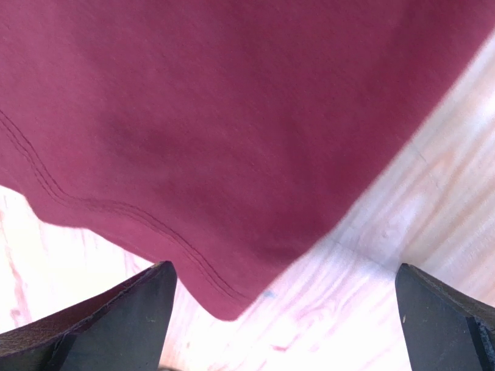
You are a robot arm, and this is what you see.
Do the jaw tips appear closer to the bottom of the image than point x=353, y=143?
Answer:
Yes.
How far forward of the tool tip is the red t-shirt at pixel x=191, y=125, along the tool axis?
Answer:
2.9 centimetres.
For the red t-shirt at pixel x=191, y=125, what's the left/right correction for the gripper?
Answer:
3.2 centimetres left.
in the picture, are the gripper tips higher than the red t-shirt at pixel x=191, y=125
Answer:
No.
